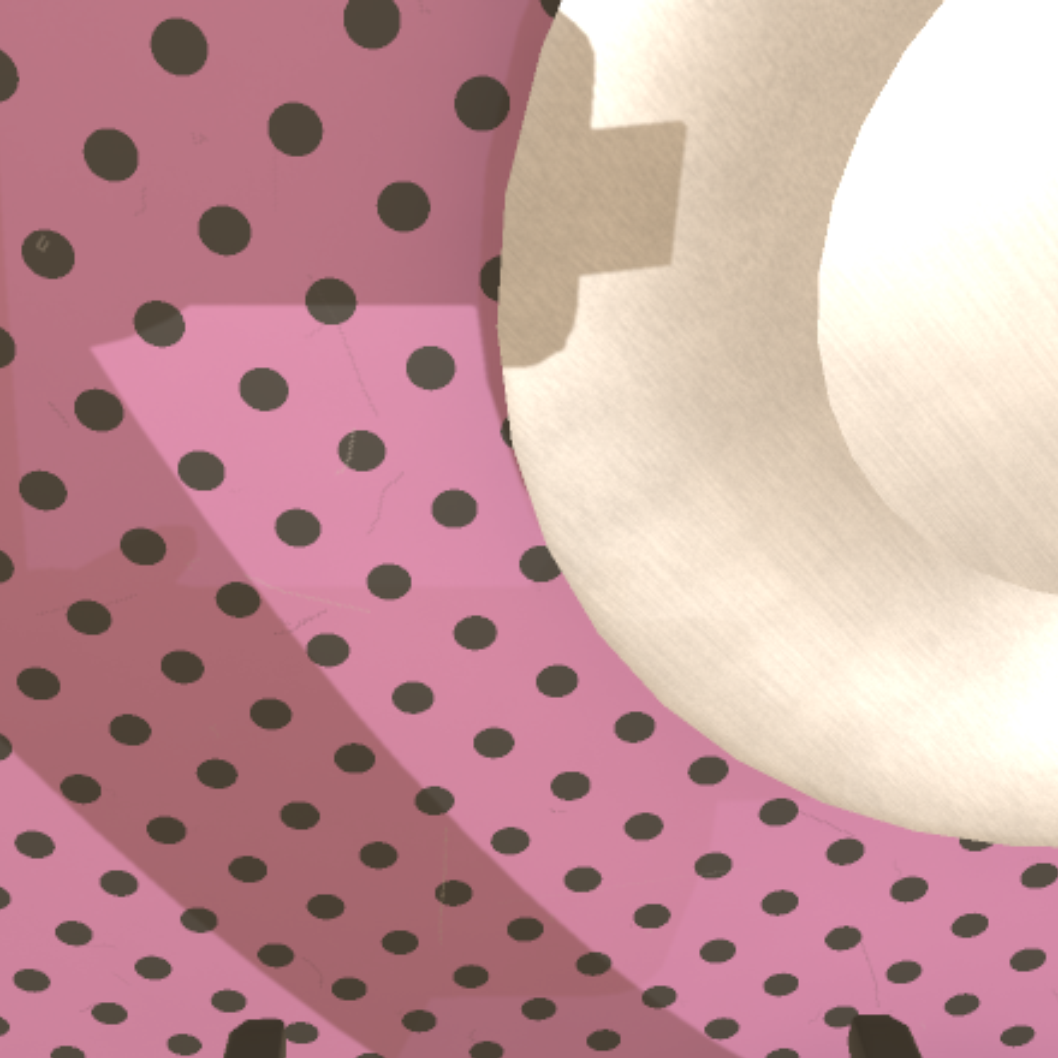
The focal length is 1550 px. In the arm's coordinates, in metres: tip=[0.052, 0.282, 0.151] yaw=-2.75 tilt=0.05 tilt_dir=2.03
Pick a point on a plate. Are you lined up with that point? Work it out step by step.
Plate: pixel (953, 395)
Going straight down, the gripper lands at: (517, 407)
Error right in the picture ~ 0.067 m
Error up in the picture ~ -0.006 m
Picture right, in the arm's axes = (cos(yaw), sin(yaw)) = (cos(-2.75), sin(-2.75)) = (-0.924, -0.382)
Picture up, in the arm's axes = (-sin(yaw), cos(yaw)) = (0.382, -0.924)
Move = error right * picture right + error up * picture up = 0.067 * (-0.924, -0.382) + (-0.006) * (0.382, -0.924) = (-0.064, -0.020) m
Goal = tip + move = (0.052, 0.282) + (-0.064, -0.020) = (-0.012, 0.262) m
Length of the move = sqrt((-0.064)**2 + (-0.020)**2) = 0.067 m
Lined up (within 0.02 m)? 0.067 >= 0.02, so no
